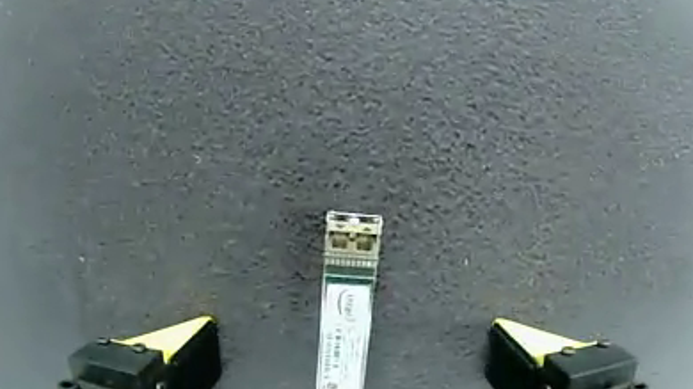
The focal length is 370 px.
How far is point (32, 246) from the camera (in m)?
0.098
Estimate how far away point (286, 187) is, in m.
0.099
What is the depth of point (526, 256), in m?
0.101
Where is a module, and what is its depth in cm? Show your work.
Location: (345, 331)
Endpoints: (320, 305), (371, 309)
Span in pixels = √((371 - 320)² + (309 - 305)²) = 51 px
Real span ≈ 1.3 cm
Depth = focal length × real span / span in pixels = 370 × 1.3 / 51 = 9.4 cm
